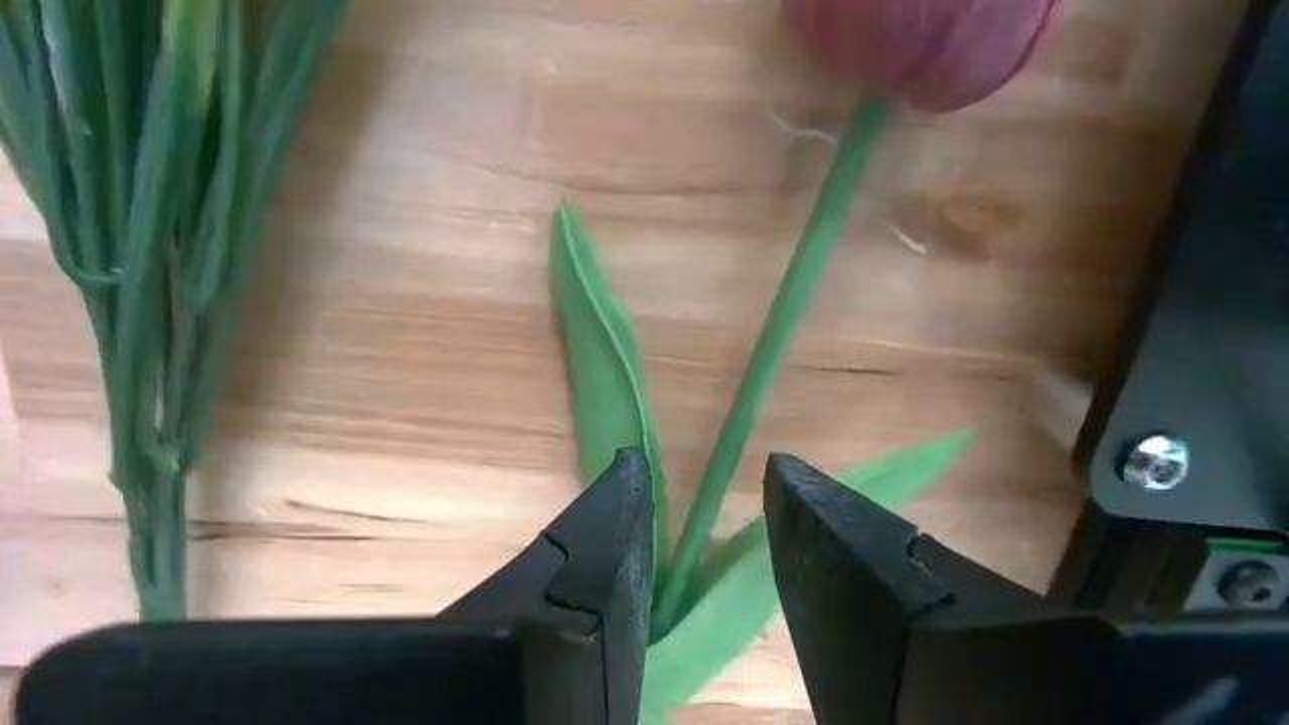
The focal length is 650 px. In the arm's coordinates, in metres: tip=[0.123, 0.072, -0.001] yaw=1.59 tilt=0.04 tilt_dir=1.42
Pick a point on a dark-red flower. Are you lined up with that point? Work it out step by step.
Dark-red flower: pixel (917, 41)
Going straight down, the gripper lands at: (708, 424)
Offset right in the image ~ 0.022 m
Offset up in the image ~ 0.065 m
Image right, in the arm's axes = (cos(yaw), sin(yaw)) = (cos(1.59), sin(1.59)) = (-0.019, 1.000)
Image up, in the arm's axes = (-sin(yaw), cos(yaw)) = (-1.000, -0.019)
Move = offset right * image right + offset up * image up = 0.022 * (-0.019, 1.000) + 0.065 * (-1.000, -0.019) = (-0.065, 0.021) m
Goal = tip + move = (0.123, 0.072) + (-0.065, 0.021) = (0.058, 0.093) m
Distance to move = sqrt((-0.065)**2 + 0.021**2) = 0.068 m
Lined up (within 0.02 m)? 0.068 >= 0.02, so no
